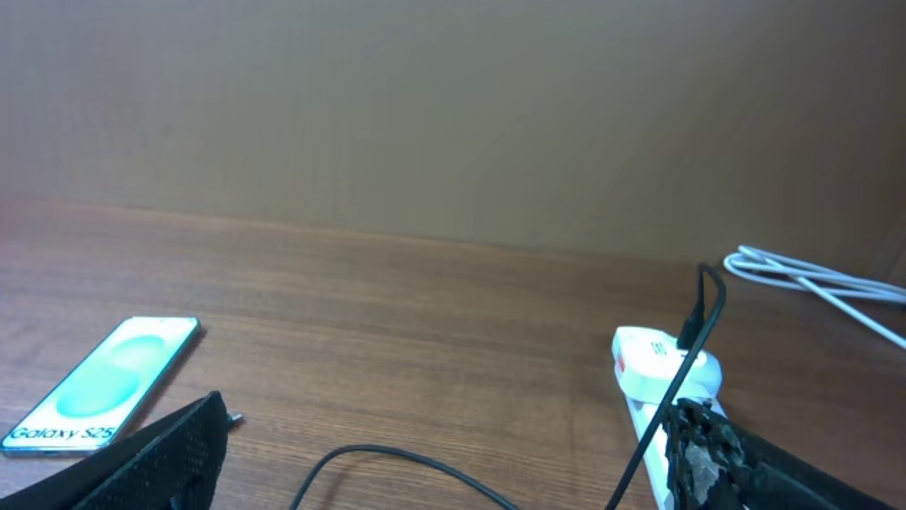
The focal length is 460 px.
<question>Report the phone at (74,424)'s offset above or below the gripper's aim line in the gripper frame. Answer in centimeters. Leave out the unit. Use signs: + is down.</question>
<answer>15.9</answer>
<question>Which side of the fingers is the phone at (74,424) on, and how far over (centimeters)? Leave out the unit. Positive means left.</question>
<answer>25.2</answer>
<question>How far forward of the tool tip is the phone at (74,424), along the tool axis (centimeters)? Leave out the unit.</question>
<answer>15.6</answer>
